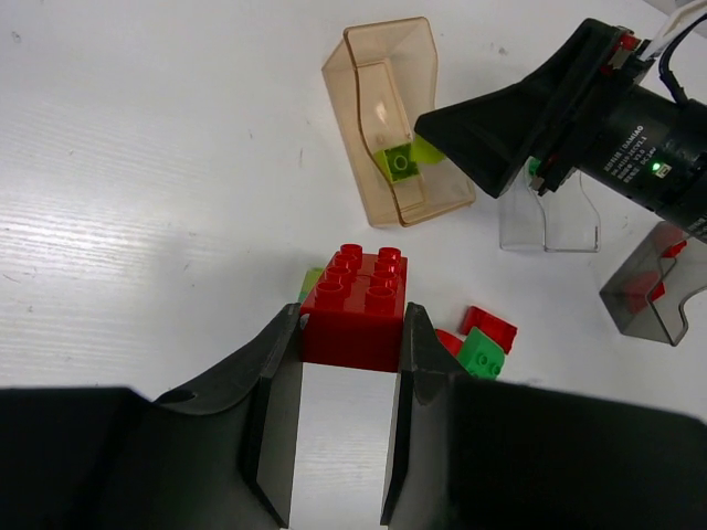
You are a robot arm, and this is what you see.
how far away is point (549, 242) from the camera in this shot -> 50.3 centimeters
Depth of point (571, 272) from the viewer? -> 51.8 centimeters
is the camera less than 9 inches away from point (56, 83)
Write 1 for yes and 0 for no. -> 0
